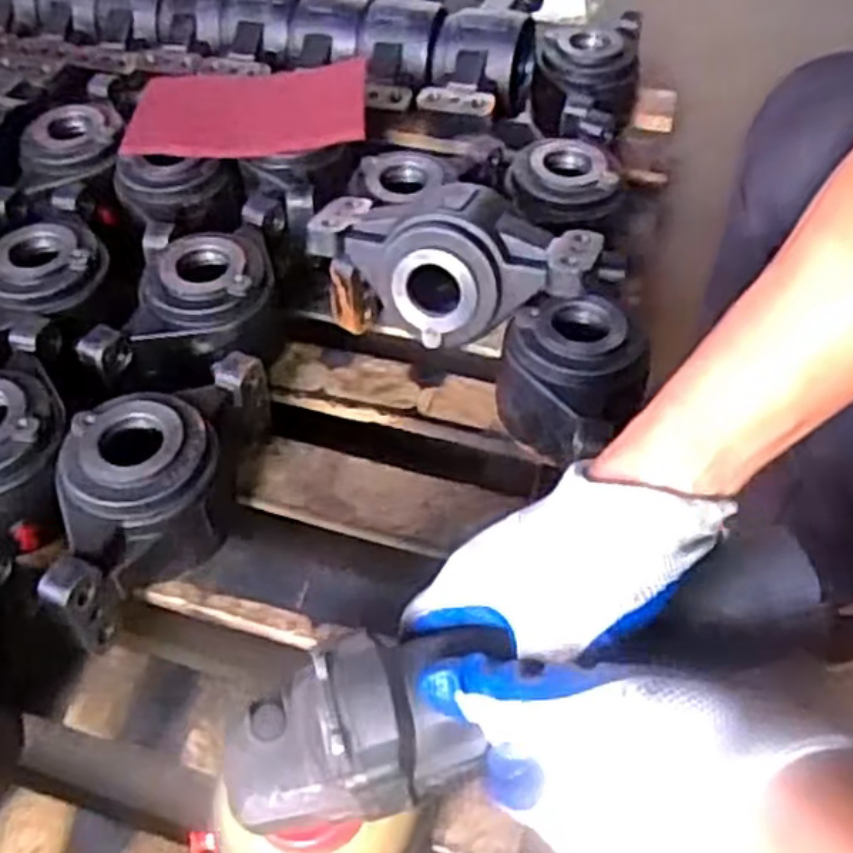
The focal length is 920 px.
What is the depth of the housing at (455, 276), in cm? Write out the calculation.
Edge pixels: (331, 282), (604, 246)
Actual size ≈ 22.4 cm
Size in the image = √((604 − 331)² + (282 − 246)²) = 275 px
Distance from the camera = focal length × actual size / size in the image = 920 × 22.4 / 275 = 74.9 cm
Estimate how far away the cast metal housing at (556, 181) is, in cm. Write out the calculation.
Edge pixels: (505, 181), (622, 181)
Actual size ≈ 10.8 cm
Size in the image = 622 − 505 = 117 px
Distance from the camera = focal length × actual size / size in the image = 920 × 10.8 / 117 = 84.9 cm
